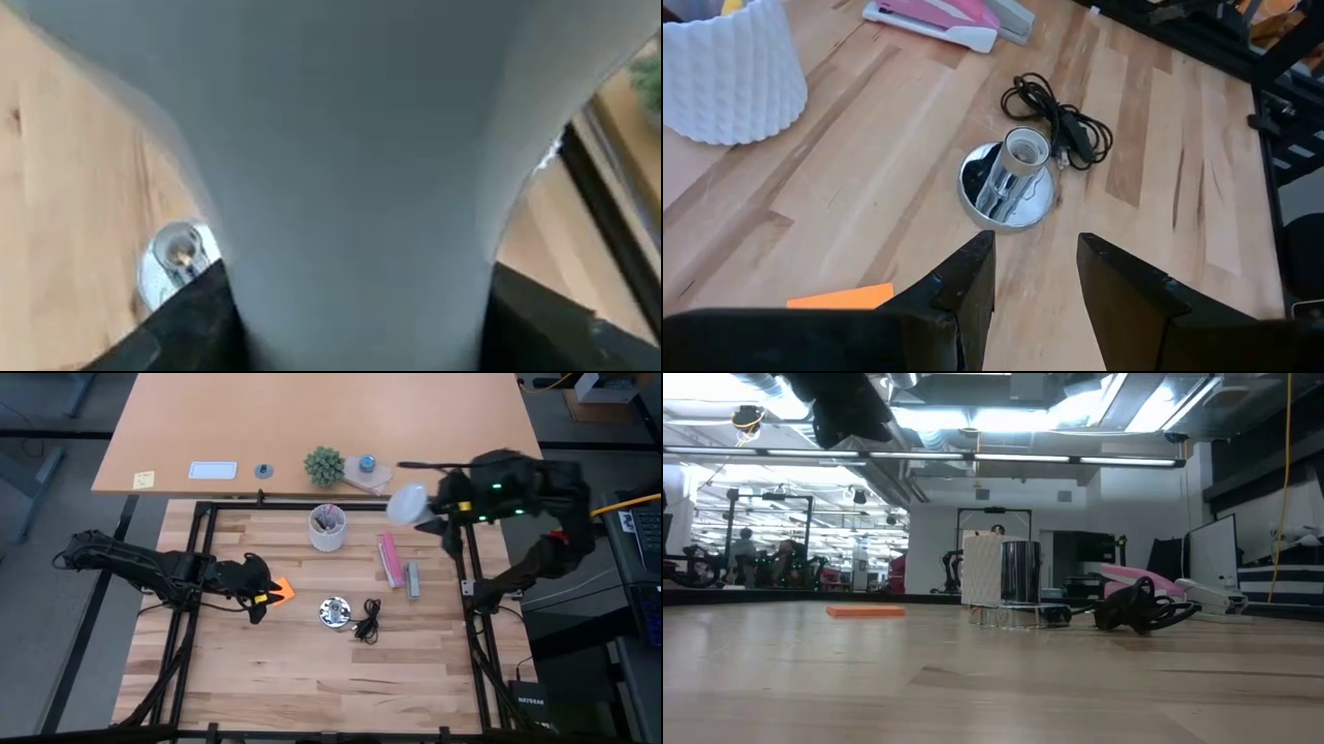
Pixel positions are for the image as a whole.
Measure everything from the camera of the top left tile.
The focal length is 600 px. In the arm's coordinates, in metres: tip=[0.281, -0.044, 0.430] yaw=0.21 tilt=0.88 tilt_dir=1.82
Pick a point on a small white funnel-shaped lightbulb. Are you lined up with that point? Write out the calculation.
Small white funnel-shaped lightbulb: at (353, 121)
Spot straight below the gripper: (352, 274)
Gap right in the picture ≈ -0.002 m
Gap up in the picture ≈ -0.004 m
Picture right, in the arm's axes = (cos(yaw), sin(yaw)) = (cos(0.21), sin(0.21)) = (0.978, 0.208)
Picture up, in the arm's axes = (-sin(yaw), cos(yaw)) = (-0.208, 0.978)
Move = gap right * picture right + gap up * picture up = -0.002 * (0.978, 0.208) + (-0.004) * (-0.208, 0.978) = (-0.001, -0.004) m
New position = tip + move = (0.281, -0.044) + (-0.001, -0.004) = (0.280, -0.048) m
Length of the move = sqrt((-0.001)^2 + (-0.004)^2) = 0.004 m
Lined up (within 0.02 m)? 0.004 < 0.02, so yes
